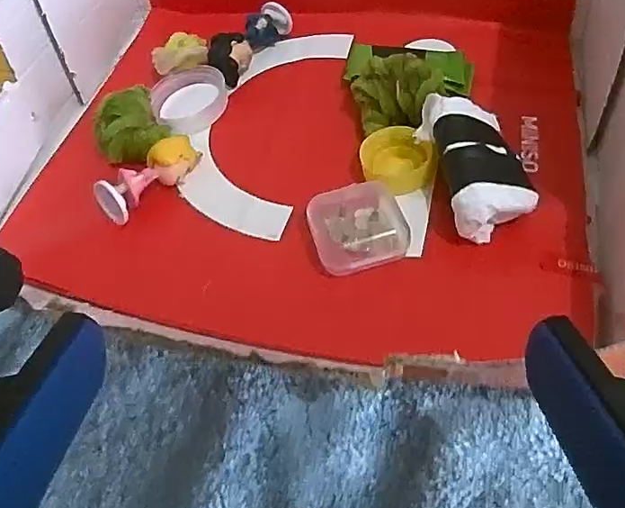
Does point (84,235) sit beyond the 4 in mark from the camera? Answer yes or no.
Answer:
Yes
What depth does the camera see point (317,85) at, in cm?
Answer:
26.9 cm
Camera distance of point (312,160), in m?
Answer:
0.241 m
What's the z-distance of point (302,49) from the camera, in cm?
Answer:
28.5 cm
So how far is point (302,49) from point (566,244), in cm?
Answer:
17.3 cm
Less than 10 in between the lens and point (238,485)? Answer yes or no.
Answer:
Yes
